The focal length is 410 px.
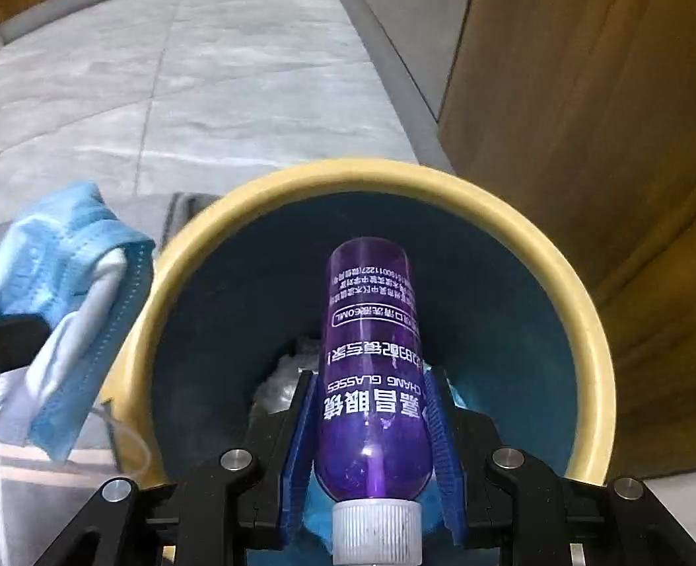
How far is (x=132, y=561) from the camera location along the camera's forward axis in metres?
0.054

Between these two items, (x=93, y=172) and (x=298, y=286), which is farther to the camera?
(x=93, y=172)

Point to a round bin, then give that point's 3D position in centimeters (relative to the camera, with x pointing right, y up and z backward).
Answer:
[586, 310], at (13.8, -1.6, -20.6)

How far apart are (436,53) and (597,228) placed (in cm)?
31.6

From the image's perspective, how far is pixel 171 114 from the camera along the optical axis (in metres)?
0.652

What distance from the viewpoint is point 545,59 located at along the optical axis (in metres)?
0.256

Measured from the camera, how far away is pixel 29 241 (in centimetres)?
9.6

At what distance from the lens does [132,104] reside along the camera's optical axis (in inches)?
26.43

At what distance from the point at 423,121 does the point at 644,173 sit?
1.307 feet

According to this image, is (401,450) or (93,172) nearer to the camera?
(401,450)

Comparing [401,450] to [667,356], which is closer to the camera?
[401,450]

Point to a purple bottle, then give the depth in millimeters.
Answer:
(370, 348), 112 millimeters

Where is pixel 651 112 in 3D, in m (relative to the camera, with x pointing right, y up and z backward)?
(0.176, 0.102, -0.174)

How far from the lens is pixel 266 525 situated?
0.215ft

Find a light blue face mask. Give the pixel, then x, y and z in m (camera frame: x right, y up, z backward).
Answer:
(69, 269), at (-0.081, 0.004, -0.098)

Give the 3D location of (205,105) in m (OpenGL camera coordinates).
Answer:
(-0.265, 0.322, -0.662)

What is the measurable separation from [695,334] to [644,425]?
85mm

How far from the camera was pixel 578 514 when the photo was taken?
0.061m

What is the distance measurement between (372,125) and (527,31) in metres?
0.403

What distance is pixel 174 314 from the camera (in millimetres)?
204
